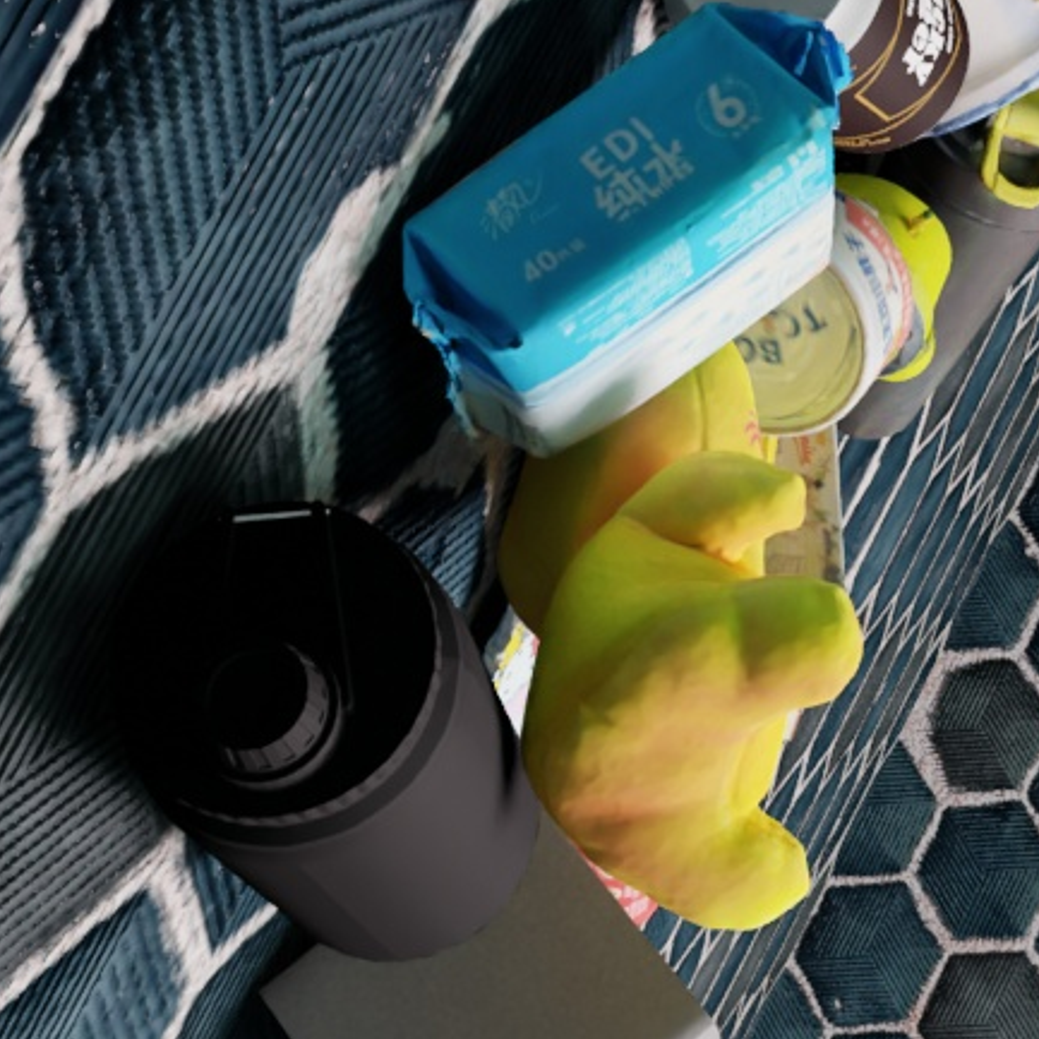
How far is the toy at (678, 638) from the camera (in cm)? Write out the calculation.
Edge pixels: (589, 437), (782, 916)
True span across the view ≈ 15.7 cm
Apparent span = √((782 − 589)² + (916 − 437)²) = 516 px
Focal length ≈ 2200 px
Distance from the camera = focal length × true span ÷ apparent span = 2200 × 15.7 ÷ 516 = 66.9 cm
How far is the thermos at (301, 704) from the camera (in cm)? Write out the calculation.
Edge pixels: (327, 507), (327, 947)
True span across the view ≈ 11.7 cm
Apparent span = 947 − 507 = 440 px
Distance from the camera = focal length × true span ÷ apparent span = 2200 × 11.7 ÷ 440 = 58.5 cm
